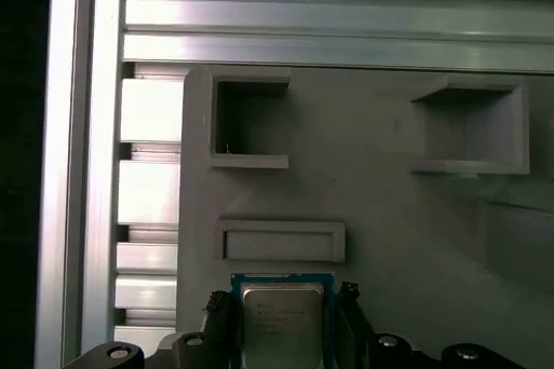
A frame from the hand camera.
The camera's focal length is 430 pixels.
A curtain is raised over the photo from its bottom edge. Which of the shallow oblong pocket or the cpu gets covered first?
the cpu

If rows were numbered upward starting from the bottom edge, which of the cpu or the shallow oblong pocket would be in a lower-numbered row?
the cpu

